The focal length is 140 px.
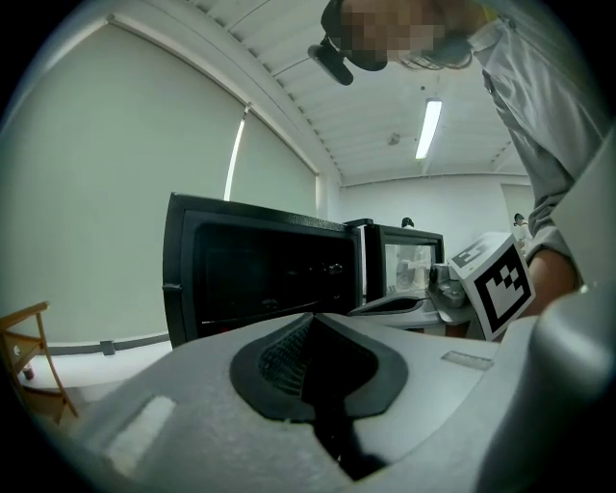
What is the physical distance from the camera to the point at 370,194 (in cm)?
314.8

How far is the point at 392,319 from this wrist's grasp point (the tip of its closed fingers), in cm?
7.7

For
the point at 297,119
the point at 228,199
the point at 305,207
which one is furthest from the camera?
the point at 305,207

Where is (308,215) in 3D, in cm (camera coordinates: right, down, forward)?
(0.1, -48.0, 236.4)

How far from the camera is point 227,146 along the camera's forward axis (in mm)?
1044

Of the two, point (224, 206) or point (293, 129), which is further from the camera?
point (293, 129)

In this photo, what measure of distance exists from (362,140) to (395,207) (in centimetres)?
160.7

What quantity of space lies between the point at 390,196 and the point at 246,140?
3.024 meters

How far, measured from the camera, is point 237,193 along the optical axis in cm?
117.1

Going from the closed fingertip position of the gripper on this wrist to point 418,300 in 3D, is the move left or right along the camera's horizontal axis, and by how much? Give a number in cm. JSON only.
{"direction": "right", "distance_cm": 11.5}

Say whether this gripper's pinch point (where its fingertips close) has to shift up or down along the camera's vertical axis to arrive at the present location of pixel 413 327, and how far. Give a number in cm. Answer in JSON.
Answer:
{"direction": "down", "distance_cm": 2.1}

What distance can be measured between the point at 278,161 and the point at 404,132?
6.888 feet

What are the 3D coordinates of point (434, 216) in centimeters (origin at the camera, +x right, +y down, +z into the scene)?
(272.4, -60.9, 254.1)

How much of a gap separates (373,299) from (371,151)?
2.995m

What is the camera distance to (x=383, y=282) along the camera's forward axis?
0.999ft

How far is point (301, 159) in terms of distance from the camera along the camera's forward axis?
219.6 centimetres

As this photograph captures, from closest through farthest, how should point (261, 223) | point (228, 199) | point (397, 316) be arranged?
point (397, 316) → point (261, 223) → point (228, 199)

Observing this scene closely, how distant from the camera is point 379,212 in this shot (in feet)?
9.960

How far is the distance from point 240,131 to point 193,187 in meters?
0.780

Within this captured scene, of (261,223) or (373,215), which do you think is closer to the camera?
(261,223)

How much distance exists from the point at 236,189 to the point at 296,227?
1.191 meters

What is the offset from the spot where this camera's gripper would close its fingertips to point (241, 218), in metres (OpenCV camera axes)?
(-0.100, -0.089, 0.077)

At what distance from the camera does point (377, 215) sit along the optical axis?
3049 mm

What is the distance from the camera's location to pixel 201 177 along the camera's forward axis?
879 millimetres

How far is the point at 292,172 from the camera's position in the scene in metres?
1.943

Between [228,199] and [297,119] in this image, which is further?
[297,119]

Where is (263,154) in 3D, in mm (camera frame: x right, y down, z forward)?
(-503, -1002, 1435)
